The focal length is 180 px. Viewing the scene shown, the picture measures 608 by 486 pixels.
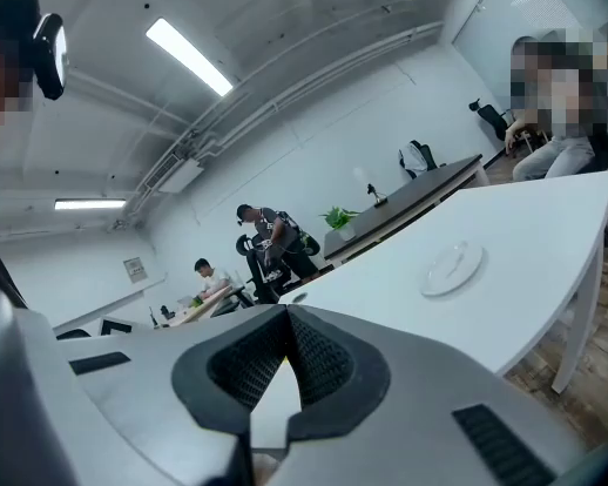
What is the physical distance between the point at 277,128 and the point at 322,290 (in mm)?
3180

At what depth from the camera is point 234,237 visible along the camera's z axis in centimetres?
335.5

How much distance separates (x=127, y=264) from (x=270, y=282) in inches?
143.61

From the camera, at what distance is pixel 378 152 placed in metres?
2.648

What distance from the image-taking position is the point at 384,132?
2.558 metres

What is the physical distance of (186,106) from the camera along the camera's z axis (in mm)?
2047

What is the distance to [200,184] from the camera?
10.768 feet

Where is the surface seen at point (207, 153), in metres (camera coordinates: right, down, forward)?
(-1.690, -1.551, 2.586)

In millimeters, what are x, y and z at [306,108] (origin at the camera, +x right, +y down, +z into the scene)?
(98, -2402, 2666)

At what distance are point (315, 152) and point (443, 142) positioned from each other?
231.6 centimetres

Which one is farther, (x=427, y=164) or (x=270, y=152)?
(x=270, y=152)

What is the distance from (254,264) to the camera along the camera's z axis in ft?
4.526

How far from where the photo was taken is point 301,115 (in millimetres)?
2709

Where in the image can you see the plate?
[453,268]

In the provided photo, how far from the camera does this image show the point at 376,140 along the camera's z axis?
8.570 feet

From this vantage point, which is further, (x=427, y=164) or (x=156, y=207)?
(x=156, y=207)

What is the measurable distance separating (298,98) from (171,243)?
4236mm
